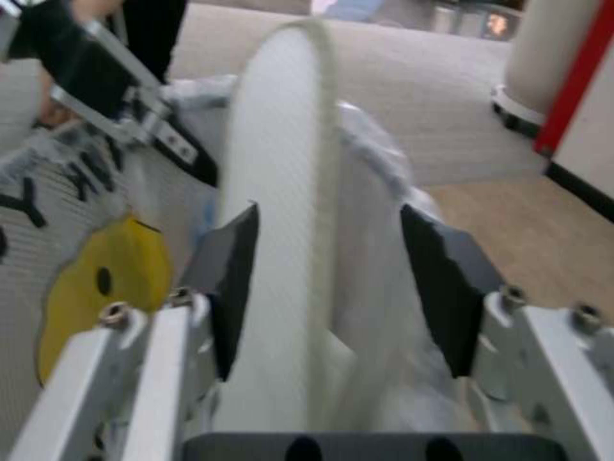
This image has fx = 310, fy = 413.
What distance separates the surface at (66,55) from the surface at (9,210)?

around 0.070 m

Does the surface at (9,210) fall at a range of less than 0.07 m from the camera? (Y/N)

N

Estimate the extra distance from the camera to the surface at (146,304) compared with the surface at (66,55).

around 0.085 m

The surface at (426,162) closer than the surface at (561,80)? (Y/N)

Y

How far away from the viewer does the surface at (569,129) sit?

around 1.088 m

